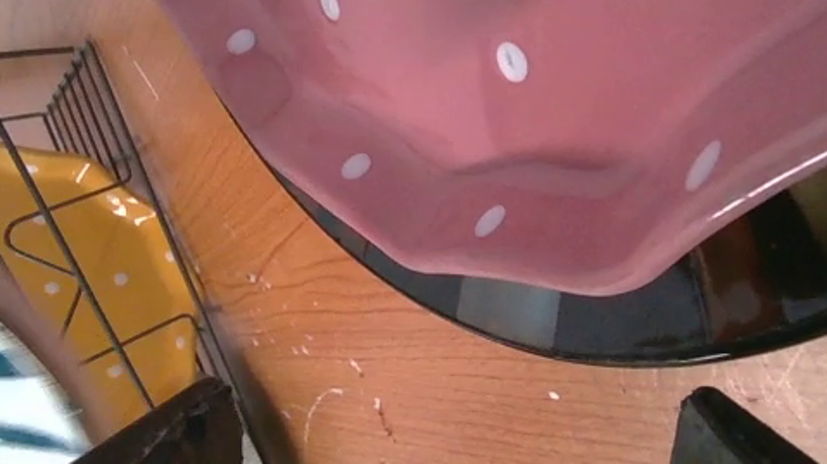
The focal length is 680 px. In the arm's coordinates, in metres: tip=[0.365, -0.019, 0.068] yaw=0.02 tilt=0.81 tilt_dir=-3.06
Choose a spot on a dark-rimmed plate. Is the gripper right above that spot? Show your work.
Dark-rimmed plate: pixel (641, 316)
Going straight down, the gripper lands at: (596, 304)
Error right in the picture ≈ 0.009 m
Error up in the picture ≈ 0.003 m
Picture right, in the arm's axes = (cos(yaw), sin(yaw)) = (cos(0.02), sin(0.02)) = (1.000, 0.020)
Picture up, in the arm's axes = (-sin(yaw), cos(yaw)) = (-0.020, 1.000)
Move = error right × picture right + error up × picture up = 0.009 × (1.000, 0.020) + 0.003 × (-0.020, 1.000) = (0.009, 0.003) m
Target = tip + move = (0.365, -0.019) + (0.009, 0.003) = (0.374, -0.016) m
Distance to move = √(0.009² + 0.003²) = 0.009 m
Lined up (within 0.02 m)? 0.009 < 0.02, so yes
